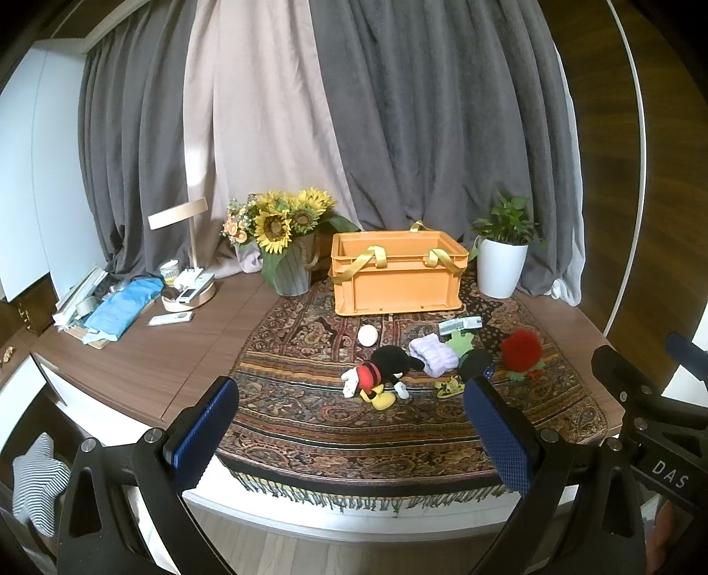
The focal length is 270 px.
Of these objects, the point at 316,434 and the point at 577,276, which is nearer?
the point at 316,434

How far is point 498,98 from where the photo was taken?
475 millimetres

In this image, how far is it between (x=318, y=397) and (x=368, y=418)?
0.09m

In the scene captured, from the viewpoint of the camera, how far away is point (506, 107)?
1.569 ft

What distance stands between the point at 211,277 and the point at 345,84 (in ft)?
2.22

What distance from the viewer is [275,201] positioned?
0.55m

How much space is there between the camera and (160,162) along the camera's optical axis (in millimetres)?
655

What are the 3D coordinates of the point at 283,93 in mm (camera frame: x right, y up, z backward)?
(-187, 567, -571)

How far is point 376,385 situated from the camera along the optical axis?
374 mm

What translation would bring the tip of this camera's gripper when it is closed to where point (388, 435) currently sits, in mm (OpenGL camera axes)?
(51, -151, -212)

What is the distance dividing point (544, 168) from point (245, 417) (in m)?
0.83

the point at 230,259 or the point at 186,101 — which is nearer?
the point at 186,101

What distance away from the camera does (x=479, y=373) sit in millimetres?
377

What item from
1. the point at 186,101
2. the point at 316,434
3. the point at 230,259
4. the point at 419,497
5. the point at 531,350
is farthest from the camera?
the point at 230,259

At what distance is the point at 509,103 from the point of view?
47.0 cm

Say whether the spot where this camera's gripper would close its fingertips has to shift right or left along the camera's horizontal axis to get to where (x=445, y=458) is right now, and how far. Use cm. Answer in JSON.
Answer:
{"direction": "right", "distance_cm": 12.4}

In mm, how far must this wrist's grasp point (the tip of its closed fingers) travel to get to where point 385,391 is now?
274

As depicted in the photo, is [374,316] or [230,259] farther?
[230,259]

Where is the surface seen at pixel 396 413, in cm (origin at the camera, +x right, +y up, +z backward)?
(6.7, -16.7, -37.4)

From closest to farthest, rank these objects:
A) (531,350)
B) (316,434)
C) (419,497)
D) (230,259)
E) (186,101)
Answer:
(419,497), (316,434), (531,350), (186,101), (230,259)

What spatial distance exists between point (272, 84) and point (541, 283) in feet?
3.08

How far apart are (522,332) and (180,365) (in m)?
0.67

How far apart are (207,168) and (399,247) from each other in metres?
0.65

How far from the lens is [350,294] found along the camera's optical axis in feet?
1.90

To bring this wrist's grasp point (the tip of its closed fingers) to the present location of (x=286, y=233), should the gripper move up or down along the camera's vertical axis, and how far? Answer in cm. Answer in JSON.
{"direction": "up", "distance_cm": 17.5}

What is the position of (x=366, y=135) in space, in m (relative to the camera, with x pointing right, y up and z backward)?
(0.038, 0.434, -0.619)

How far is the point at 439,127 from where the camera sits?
1.863ft
